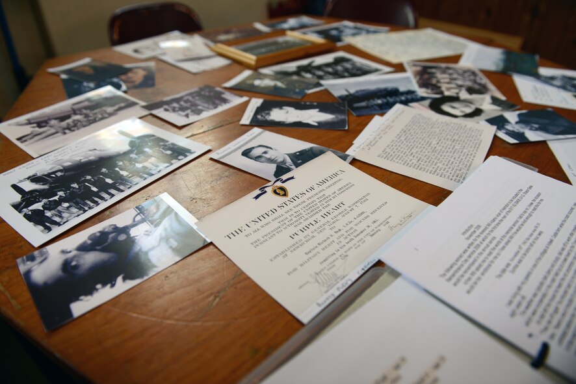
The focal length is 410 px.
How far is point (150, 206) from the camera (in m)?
0.54
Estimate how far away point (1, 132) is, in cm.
71.4
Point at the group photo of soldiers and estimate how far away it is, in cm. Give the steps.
Position in the image: (91, 180)
Opposite edges: (14, 208), (188, 149)
Apparent span = √((188 − 14)² + (208 − 149)²) = 184 px
Real span ≈ 27.0 cm
Depth = focal length × real span ÷ apparent span = 410 × 27.0 ÷ 184 = 60.2 cm
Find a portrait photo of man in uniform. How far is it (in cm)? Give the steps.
Position in the image: (271, 154)
Opposite edges: (212, 154), (352, 156)
Apparent span = √((352 − 212)² + (156 − 154)²) = 140 px
Real span ≈ 22.3 cm
Depth = focal length × real span ÷ apparent span = 410 × 22.3 ÷ 140 = 65.3 cm
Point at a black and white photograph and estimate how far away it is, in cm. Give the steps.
Position in the image: (108, 259)
Opposite edges: (32, 297), (194, 217)
Apparent span = √((194 − 32)² + (297 − 217)²) = 181 px
Real span ≈ 21.1 cm
Depth = focal length × real span ÷ apparent span = 410 × 21.1 ÷ 181 = 47.8 cm
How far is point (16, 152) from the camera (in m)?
0.66
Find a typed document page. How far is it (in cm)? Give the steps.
Position in the image: (311, 232)
Opposite edges: (227, 255), (424, 203)
Apparent span = √((424 − 227)² + (255 − 203)²) = 204 px
Real span ≈ 25.4 cm
Depth = focal length × real span ÷ apparent span = 410 × 25.4 ÷ 204 = 51.0 cm
